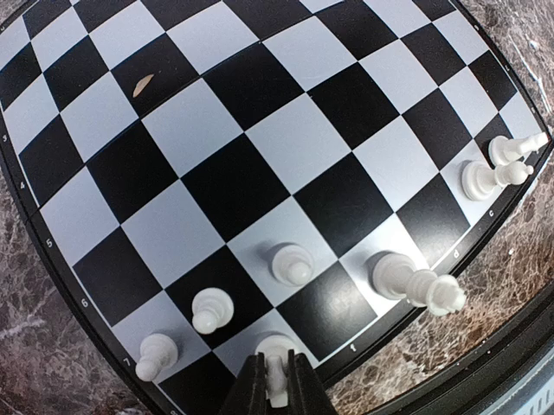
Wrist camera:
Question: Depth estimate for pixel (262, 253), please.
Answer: 113 millimetres.

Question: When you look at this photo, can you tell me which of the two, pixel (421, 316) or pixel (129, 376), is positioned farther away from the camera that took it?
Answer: Pixel (421, 316).

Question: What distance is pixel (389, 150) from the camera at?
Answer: 119 millimetres.

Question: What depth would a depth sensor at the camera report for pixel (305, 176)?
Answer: 116 millimetres.

